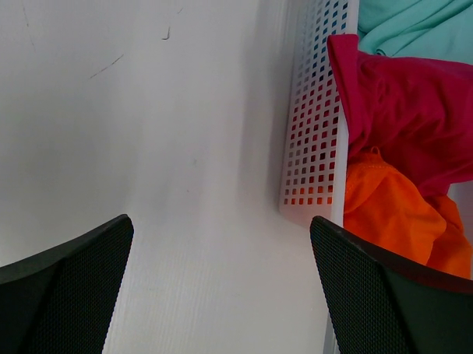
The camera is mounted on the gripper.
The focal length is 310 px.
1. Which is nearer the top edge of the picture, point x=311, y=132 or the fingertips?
point x=311, y=132
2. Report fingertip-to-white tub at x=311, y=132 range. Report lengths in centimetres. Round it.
about 19 cm
